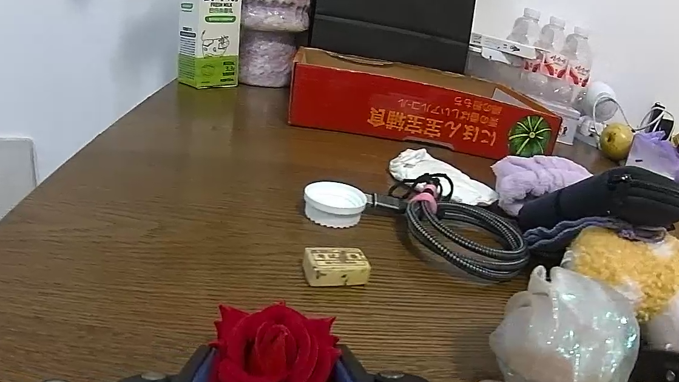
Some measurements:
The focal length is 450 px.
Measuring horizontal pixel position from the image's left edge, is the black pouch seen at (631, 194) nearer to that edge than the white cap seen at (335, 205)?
no

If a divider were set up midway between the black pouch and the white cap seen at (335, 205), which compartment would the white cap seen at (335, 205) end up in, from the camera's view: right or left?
left

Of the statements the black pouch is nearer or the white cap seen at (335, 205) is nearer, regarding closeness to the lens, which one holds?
the black pouch is nearer

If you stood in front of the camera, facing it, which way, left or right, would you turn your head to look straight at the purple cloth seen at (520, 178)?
left

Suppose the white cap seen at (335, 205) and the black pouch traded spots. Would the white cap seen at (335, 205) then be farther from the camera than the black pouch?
no

